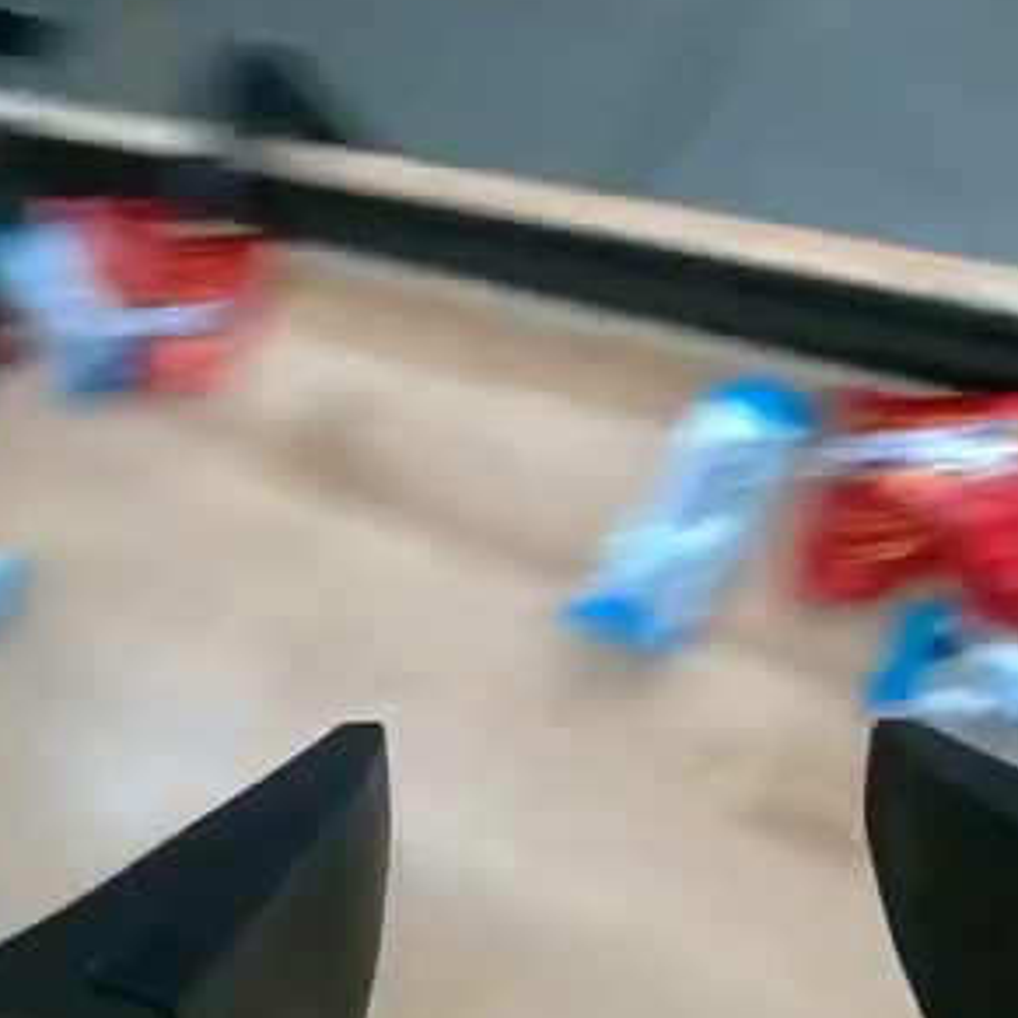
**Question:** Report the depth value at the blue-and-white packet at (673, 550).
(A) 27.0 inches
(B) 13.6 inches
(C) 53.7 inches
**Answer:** B

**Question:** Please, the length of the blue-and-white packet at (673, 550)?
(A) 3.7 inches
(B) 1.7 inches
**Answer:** A

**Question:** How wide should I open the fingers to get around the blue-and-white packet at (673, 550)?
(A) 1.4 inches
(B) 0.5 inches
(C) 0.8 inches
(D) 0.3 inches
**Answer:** A

